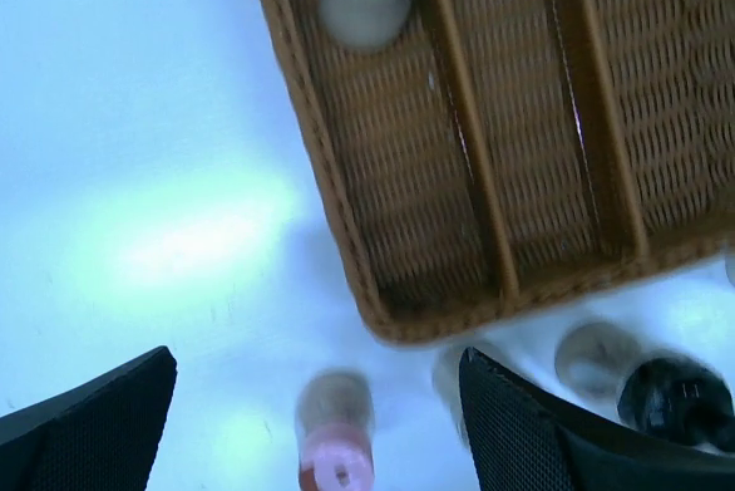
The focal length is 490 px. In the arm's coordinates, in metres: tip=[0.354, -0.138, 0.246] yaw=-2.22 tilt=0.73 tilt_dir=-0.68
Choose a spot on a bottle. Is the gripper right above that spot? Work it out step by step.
Bottle: pixel (335, 406)
Going straight down, the gripper lands at: (321, 273)
Gap right in the picture ≈ 0.011 m
Gap up in the picture ≈ -0.092 m
Picture right, in the arm's axes = (cos(yaw), sin(yaw)) = (cos(-2.22), sin(-2.22)) = (-0.605, -0.797)
Picture up, in the arm's axes = (-sin(yaw), cos(yaw)) = (0.797, -0.605)
Move = gap right × picture right + gap up × picture up = 0.011 × (-0.605, -0.797) + (-0.092) × (0.797, -0.605) = (-0.080, 0.047) m
Target = tip + move = (0.354, -0.138) + (-0.080, 0.047) = (0.274, -0.091) m
Distance to move = √((-0.080)² + 0.047²) = 0.093 m
Lined up (within 0.02 m)? 0.093 ≥ 0.02, so no
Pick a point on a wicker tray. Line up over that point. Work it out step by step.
Wicker tray: pixel (529, 155)
Going straight down, the gripper lands at: (321, 273)
Gap right in the picture ≈ 0.153 m
Gap up in the picture ≈ 0.090 m
Picture right, in the arm's axes = (cos(yaw), sin(yaw)) = (cos(-2.22), sin(-2.22)) = (-0.605, -0.797)
Picture up, in the arm's axes = (-sin(yaw), cos(yaw)) = (0.797, -0.605)
Move = gap right × picture right + gap up × picture up = 0.153 × (-0.605, -0.797) + 0.090 × (0.797, -0.605) = (-0.021, -0.176) m
Target = tip + move = (0.354, -0.138) + (-0.021, -0.176) = (0.333, -0.314) m
Distance to move = √((-0.021)² + (-0.176)²) = 0.177 m
Already lined up (within 0.02 m)? 0.177 ≥ 0.02, so no
